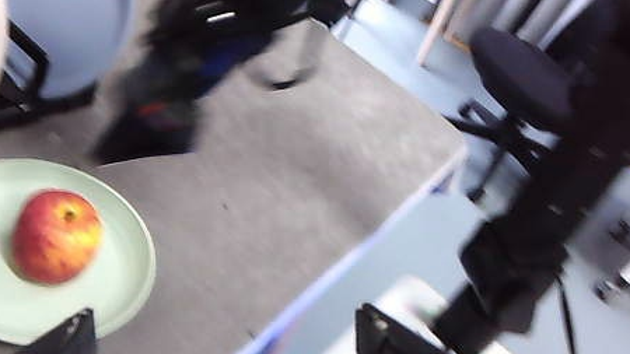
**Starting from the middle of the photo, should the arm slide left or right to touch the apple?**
left

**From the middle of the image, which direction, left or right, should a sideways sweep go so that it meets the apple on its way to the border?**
left

